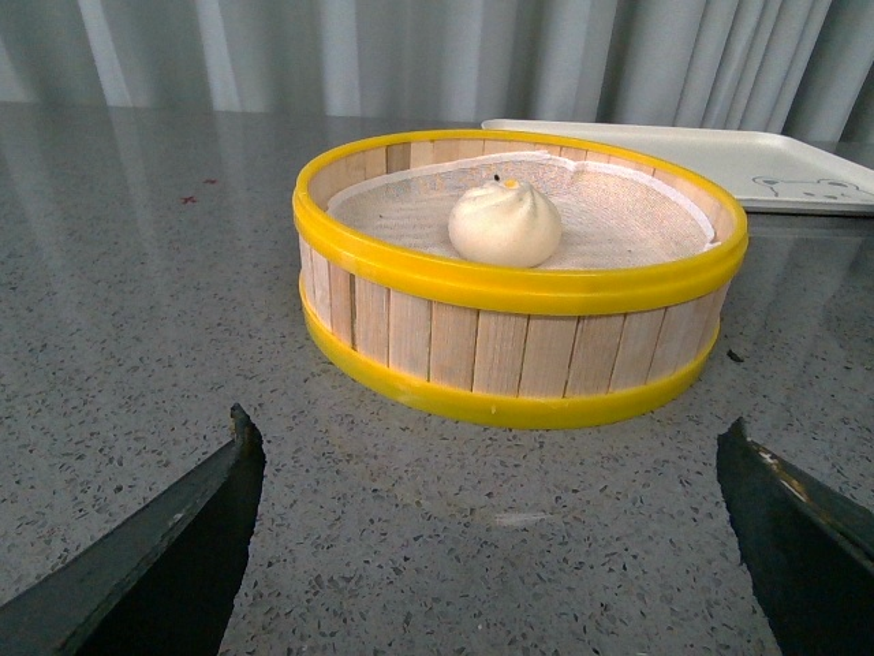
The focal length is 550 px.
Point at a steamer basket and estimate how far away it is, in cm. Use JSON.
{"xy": [456, 338], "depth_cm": 19.9}
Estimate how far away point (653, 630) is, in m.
0.147
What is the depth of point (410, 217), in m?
0.329
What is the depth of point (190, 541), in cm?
7.4
